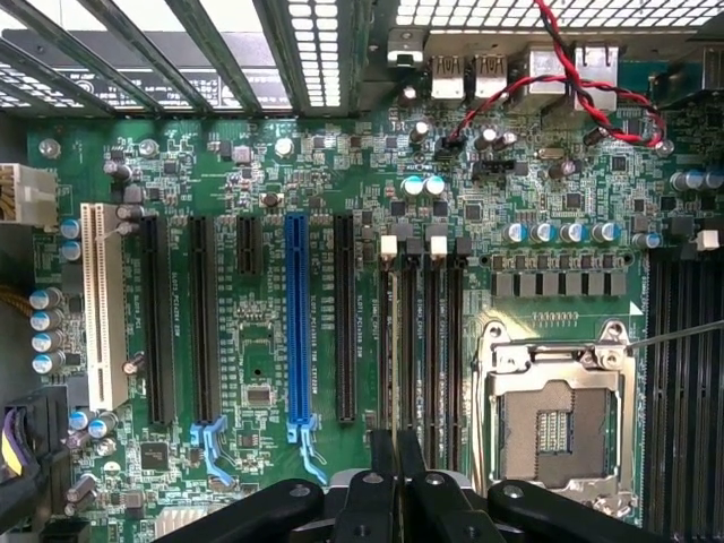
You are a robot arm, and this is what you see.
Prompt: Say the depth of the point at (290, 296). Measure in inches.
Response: 7.6 inches

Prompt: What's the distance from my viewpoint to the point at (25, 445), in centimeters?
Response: 16.5 centimeters

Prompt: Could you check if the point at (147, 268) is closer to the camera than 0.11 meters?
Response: nope

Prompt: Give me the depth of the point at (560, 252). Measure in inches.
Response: 8.0 inches

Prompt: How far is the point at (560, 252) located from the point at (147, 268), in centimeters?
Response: 18.4 centimeters

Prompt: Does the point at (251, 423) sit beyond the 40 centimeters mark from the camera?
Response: nope

